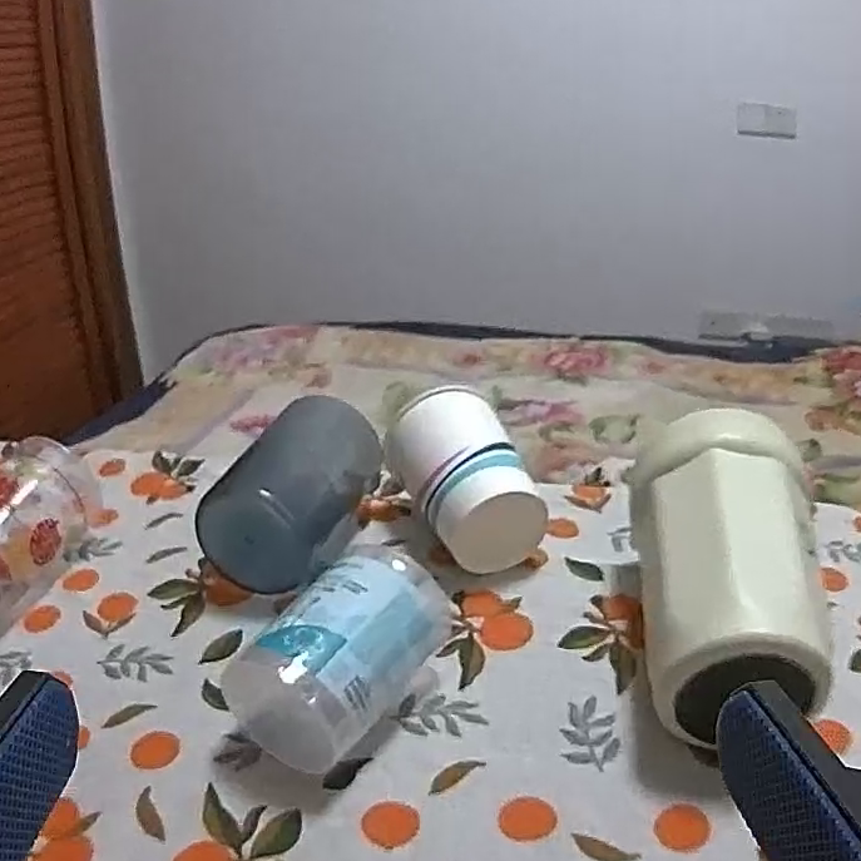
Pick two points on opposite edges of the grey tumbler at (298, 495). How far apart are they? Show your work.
True size ≈ 11.6 cm
Edges: (223, 579), (367, 419)
Size in the image = sqrt((367 - 223)^2 + (579 - 419)^2) = 215 px
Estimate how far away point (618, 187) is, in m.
2.009
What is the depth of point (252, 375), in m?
1.343
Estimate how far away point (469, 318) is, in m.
2.291
